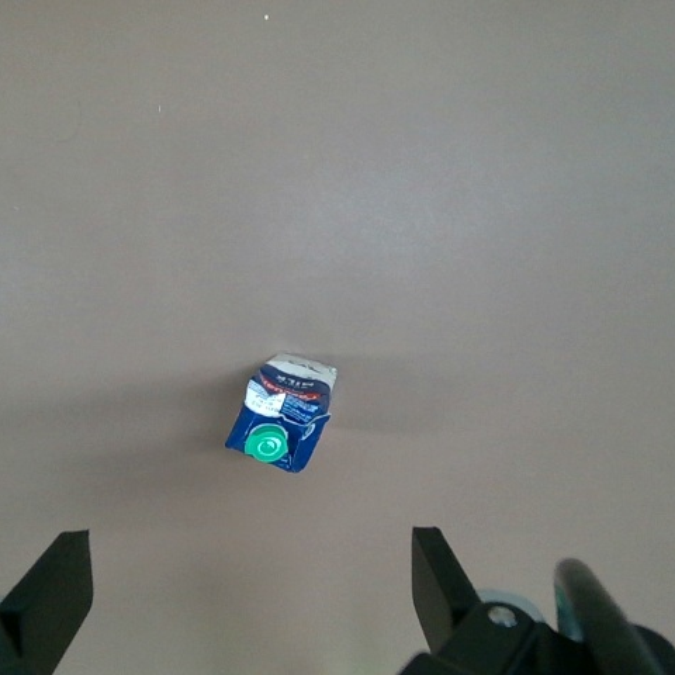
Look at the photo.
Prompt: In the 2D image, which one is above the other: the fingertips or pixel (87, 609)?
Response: the fingertips

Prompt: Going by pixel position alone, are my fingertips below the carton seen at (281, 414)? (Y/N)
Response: Y

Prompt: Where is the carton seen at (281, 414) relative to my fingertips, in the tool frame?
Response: right: 9 mm; down: 33 mm; forward: 279 mm

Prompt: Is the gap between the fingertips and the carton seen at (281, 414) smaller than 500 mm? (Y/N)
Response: Y

